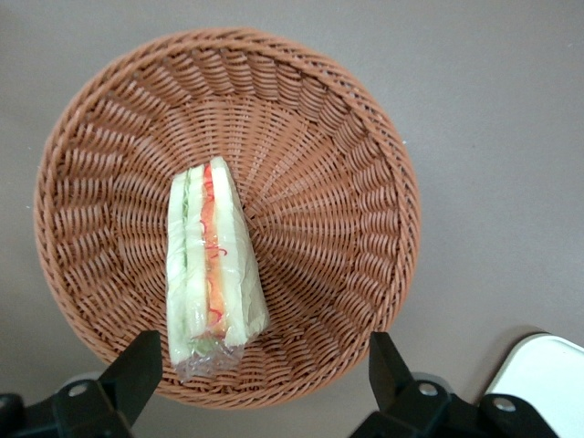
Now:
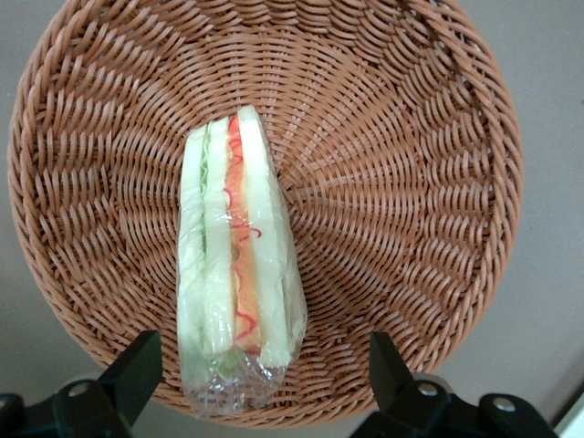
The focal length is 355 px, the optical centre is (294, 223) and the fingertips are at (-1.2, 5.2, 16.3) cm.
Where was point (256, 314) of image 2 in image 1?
[222, 308]
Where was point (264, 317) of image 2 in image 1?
[227, 310]
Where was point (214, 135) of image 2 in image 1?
[193, 179]
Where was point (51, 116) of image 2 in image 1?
[68, 167]
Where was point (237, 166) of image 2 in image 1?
[210, 203]
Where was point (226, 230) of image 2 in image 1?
[201, 250]
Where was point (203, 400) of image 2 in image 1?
[185, 369]
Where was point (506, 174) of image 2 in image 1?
[408, 205]
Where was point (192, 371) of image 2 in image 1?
[178, 350]
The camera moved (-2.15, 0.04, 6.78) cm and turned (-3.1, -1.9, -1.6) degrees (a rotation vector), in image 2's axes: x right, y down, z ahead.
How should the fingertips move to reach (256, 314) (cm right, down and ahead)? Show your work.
Same point in image 1: (222, 308)
Lens distortion: small
With the camera's turn undone = (222, 308) rotated by (3.1, 1.9, 1.6) degrees = (233, 286)
Disparity in y = 286 − 314 = -28 px
Pixels from centre = 286 − 223 = 63 px
Depth = (focal length × move down − pixels from centre × move ahead) ÷ disparity = (355 × 0.04 − 63 × 6.78) ÷ (-28) = (14.2 − 427.14) ÷ (-28) = -412.94 ÷ (-28) = 14.7 cm
Right of the camera = (x − centre x) × depth ÷ focal length = (256 − 294) × 14.7 ÷ 355 = -1.6 cm
Down from the camera = (y − centre y) × depth ÷ focal length = (314 − 223) × 14.7 ÷ 355 = 3.8 cm
From the fingertips = (right, down, depth) − fingertips = (-1.6, 3.8, 14.7) − (-1.2, 5.2, 16.3) = (-0.4, -1.4, -1.6) cm
Between the fingers? maybe
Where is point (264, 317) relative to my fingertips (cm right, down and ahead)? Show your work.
Same point in image 1: (227, 310)
Lens distortion: small
With the camera's turn undone = (227, 310) rotated by (3.1, 1.9, 1.6) degrees = (238, 288)
Disparity in y = 288 − 317 = -29 px
Pixels from centre = 288 − 223 = 65 px
Depth = (focal length × move down − pixels from centre × move ahead) ÷ disparity = (355 × 0.04 − 65 × 6.78) ÷ (-29) = (14.2 − 440.7) ÷ (-29) = -426.5 ÷ (-29) = 14.7 cm
Right of the camera = (x − centre x) × depth ÷ focal length = (264 − 294) × 14.7 ÷ 355 = -1.2 cm
Down from the camera = (y − centre y) × depth ÷ focal length = (317 − 223) × 14.7 ÷ 355 = 3.9 cm
From the fingertips = (right, down, depth) − fingertips = (-1.2, 3.9, 14.7) − (-1.2, 5.2, 16.3) = (0.0, -1.3, -1.6) cm
Between the fingers? maybe
